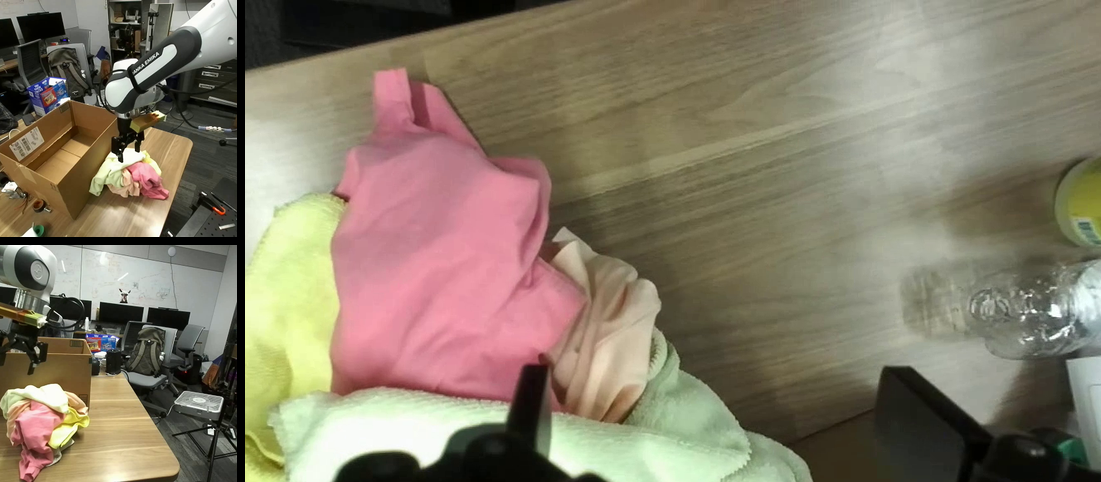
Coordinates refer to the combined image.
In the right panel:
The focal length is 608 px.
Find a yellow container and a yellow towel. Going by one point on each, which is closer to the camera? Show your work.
Yellow container: at (1096, 203), depth ≈ 43.0 cm
Yellow towel: at (274, 334), depth ≈ 32.4 cm
Depths: 32.4 < 43.0
Closer to the camera: yellow towel
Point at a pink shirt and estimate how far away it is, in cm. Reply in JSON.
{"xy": [441, 267], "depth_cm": 25.7}
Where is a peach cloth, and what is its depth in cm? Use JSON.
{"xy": [615, 334], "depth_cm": 27.2}
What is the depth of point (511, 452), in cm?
11.4
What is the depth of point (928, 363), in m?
0.463
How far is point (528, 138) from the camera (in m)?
0.389
